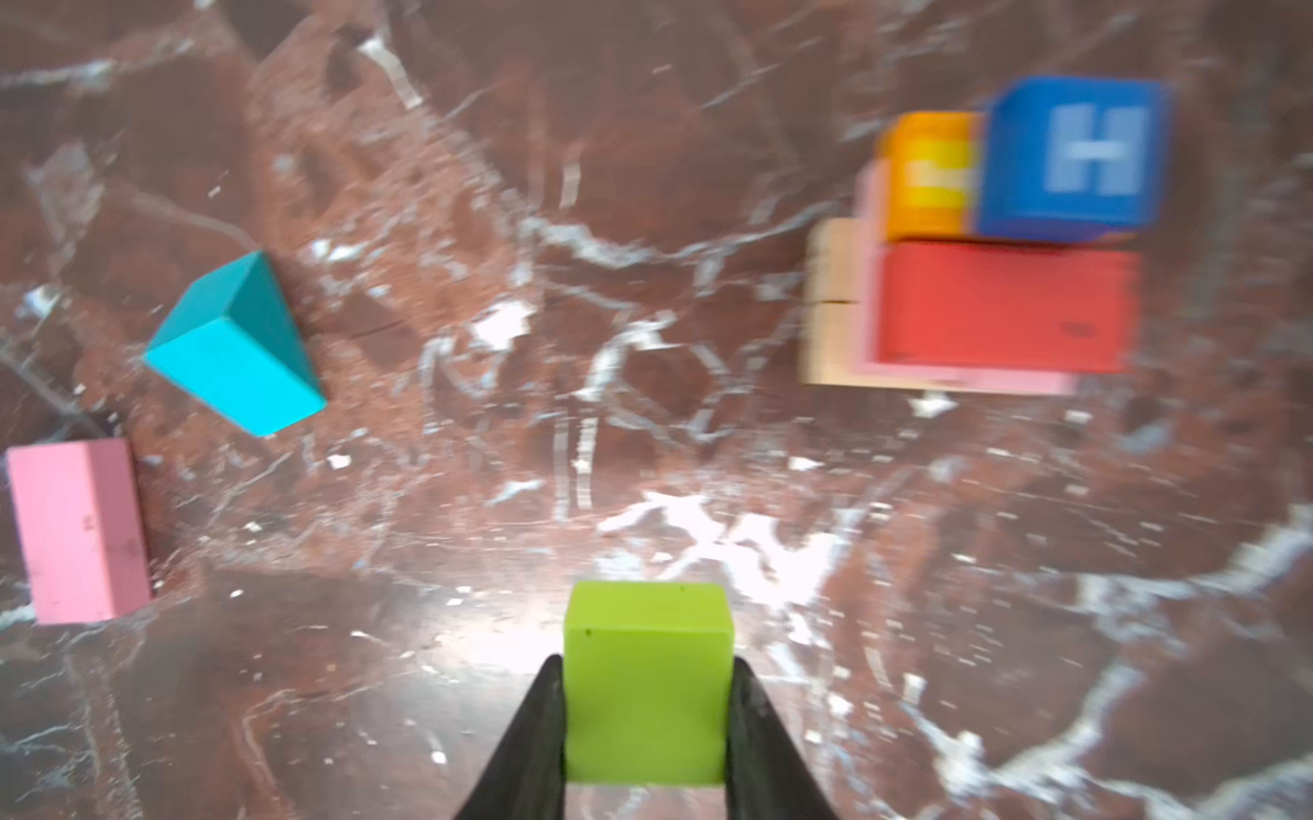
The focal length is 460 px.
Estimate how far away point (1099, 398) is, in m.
0.17
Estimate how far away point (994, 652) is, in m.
0.17
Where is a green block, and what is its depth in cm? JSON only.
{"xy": [650, 636], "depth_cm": 8.1}
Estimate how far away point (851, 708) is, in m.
0.17
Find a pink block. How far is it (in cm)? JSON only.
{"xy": [93, 568], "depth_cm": 16.3}
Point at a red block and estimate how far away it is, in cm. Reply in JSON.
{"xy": [978, 305], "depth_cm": 12.0}
